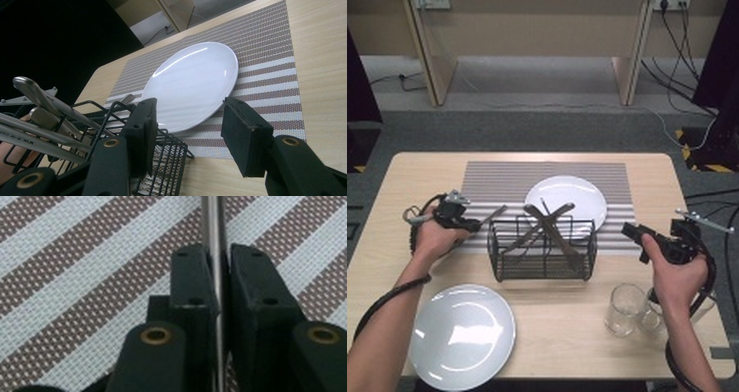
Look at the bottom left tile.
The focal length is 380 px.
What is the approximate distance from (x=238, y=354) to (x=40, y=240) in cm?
8.0

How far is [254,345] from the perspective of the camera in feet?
0.25

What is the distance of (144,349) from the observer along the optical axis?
0.221 feet

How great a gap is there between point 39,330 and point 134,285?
3.2cm

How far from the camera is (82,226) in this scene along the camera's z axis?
0.13 meters

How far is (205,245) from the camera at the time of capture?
3.95 inches

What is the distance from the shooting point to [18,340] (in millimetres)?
118

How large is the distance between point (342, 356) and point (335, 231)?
7.9 centimetres

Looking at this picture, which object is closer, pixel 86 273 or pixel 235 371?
pixel 235 371

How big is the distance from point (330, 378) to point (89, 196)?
104 mm

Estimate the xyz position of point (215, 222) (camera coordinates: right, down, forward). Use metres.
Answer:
(0.012, -0.019, 0.100)

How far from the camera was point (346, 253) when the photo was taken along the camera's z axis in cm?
12.7

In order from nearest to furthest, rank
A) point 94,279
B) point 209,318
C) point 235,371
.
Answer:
point 209,318
point 235,371
point 94,279

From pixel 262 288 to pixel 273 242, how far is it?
0.173ft

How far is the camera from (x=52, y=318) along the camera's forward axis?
120 millimetres

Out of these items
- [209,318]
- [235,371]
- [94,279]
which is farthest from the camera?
[94,279]

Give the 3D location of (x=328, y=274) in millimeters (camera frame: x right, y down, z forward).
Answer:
(52, -6, 124)

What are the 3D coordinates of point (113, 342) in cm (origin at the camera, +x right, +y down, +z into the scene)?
(-1.8, 1.5, 11.8)

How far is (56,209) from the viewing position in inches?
5.20

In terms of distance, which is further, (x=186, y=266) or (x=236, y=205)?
(x=236, y=205)

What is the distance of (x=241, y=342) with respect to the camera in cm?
8.4

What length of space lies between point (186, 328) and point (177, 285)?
11mm

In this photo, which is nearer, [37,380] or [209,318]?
[209,318]
